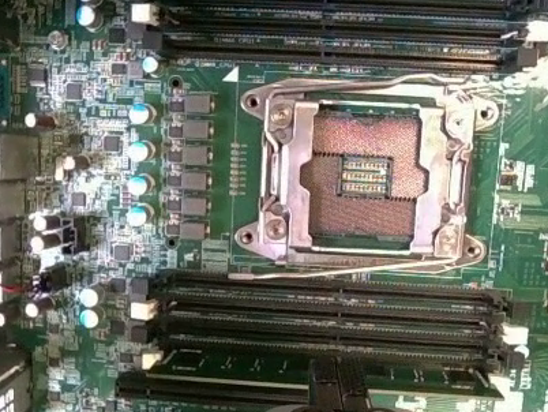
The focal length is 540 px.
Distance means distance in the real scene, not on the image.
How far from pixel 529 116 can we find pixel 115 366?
0.669 ft

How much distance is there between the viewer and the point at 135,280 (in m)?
0.213

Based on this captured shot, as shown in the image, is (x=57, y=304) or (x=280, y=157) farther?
(x=57, y=304)

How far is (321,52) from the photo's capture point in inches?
8.34

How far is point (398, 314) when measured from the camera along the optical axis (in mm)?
219

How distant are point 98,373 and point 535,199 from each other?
0.657 feet

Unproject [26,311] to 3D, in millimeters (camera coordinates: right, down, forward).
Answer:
(-103, 44, 226)

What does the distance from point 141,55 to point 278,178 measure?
0.249 ft

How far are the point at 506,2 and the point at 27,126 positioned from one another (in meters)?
0.200

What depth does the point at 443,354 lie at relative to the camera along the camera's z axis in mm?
219

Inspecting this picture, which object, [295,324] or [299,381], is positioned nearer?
[299,381]

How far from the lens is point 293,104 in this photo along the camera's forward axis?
0.213 m

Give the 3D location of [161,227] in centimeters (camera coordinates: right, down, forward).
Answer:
(-4.7, 0.9, 22.9)

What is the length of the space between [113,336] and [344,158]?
126 mm

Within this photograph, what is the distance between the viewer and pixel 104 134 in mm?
228

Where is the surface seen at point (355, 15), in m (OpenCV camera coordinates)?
(0.032, -0.075, 0.211)

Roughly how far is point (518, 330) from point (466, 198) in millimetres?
55

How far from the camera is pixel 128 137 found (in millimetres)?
227

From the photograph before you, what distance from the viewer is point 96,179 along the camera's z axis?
0.755 ft

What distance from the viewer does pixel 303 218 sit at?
0.214 meters

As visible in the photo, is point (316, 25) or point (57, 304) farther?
point (57, 304)
